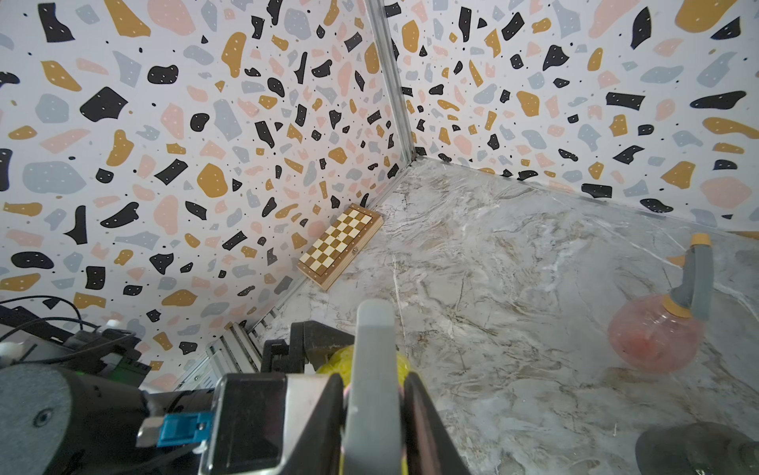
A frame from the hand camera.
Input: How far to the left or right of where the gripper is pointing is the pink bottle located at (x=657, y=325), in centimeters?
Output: 36.5 cm to the right, approximately.
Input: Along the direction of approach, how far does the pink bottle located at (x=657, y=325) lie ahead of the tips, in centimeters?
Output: About 20.0 cm, forward only.
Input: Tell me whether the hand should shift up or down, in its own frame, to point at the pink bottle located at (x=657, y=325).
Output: Shift down.
